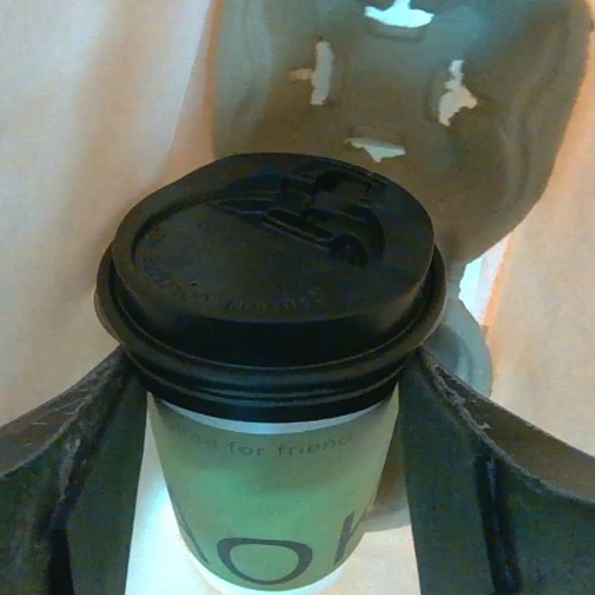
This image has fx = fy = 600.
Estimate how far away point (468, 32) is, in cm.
17.3
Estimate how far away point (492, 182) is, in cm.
19.0
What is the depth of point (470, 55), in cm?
17.6
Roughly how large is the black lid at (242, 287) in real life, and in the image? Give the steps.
Actual size ~ 7.5 cm
Edges: (98, 287), (443, 287)
Apparent size = 443 - 98 = 345 px
